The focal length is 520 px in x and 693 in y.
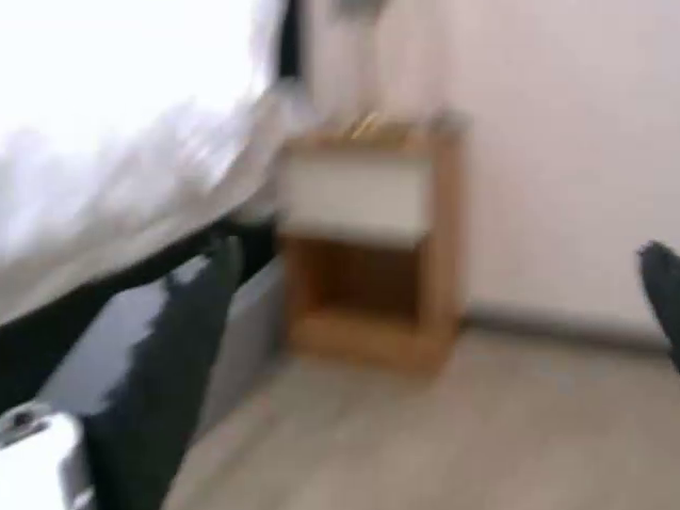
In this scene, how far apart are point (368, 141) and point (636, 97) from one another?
26.26 inches

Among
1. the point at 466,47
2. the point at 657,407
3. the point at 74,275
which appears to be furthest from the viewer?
the point at 466,47

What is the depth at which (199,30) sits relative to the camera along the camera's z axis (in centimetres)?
134.8

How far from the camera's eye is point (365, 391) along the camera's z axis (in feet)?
4.014

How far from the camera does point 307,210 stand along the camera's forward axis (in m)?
1.271

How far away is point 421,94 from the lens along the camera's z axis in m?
1.443

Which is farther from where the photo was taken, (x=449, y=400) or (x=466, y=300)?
(x=466, y=300)

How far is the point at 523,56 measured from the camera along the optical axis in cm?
130.1

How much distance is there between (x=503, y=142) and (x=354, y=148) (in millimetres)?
446

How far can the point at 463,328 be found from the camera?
1.476 meters

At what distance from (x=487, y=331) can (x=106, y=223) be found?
1.009 metres

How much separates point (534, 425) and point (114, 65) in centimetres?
98.0

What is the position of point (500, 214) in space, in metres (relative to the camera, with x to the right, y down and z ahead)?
(0.446, -0.084, 1.392)

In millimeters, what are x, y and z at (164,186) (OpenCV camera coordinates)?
(-316, -95, 990)

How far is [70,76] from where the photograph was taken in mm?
920

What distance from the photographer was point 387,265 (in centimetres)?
150.9

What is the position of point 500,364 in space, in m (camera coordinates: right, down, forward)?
(0.415, 0.211, 1.294)

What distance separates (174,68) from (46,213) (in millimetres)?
333

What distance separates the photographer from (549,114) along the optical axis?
129.4 centimetres

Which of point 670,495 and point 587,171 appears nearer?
point 670,495

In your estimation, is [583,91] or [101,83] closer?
[101,83]

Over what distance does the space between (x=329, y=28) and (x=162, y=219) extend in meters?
0.761

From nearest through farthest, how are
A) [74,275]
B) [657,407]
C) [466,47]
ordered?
[74,275] → [657,407] → [466,47]
